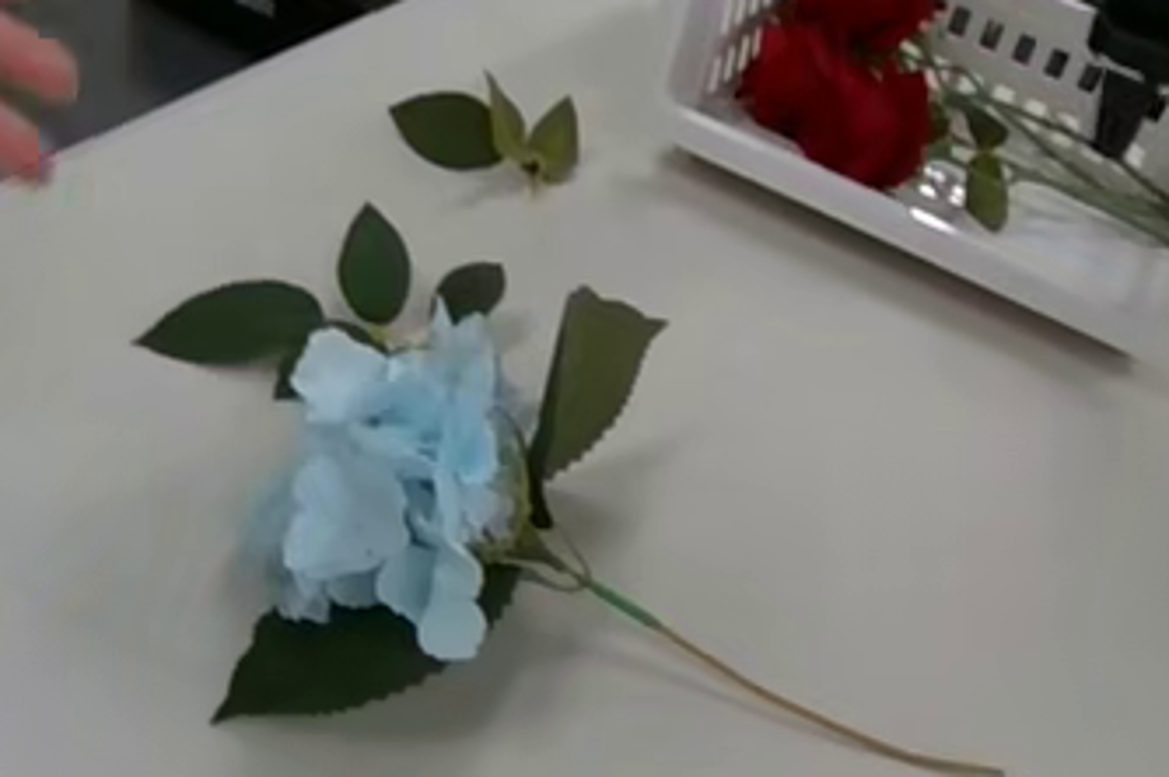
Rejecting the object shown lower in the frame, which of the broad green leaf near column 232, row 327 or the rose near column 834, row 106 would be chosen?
the rose

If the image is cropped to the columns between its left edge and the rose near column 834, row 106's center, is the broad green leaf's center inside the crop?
yes

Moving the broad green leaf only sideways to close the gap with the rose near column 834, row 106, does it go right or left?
right

